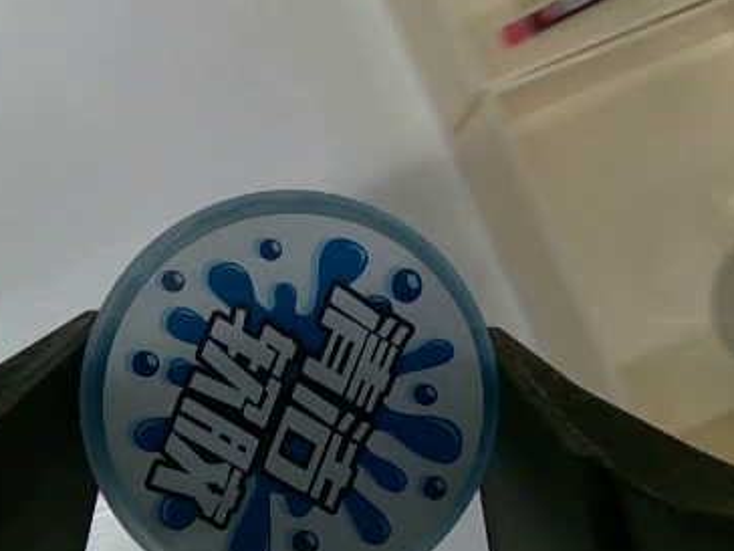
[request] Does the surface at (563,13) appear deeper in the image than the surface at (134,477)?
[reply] yes
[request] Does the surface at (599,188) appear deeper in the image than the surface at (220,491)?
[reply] yes
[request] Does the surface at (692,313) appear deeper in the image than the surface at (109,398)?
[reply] yes
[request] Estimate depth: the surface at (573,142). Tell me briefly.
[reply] Roughly 358 mm.
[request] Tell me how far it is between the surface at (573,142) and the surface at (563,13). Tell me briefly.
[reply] Estimated: 58 mm.
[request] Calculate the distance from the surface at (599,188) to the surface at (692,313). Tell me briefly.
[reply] Just about 68 mm.
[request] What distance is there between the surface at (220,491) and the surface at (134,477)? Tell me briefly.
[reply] Approximately 14 mm.
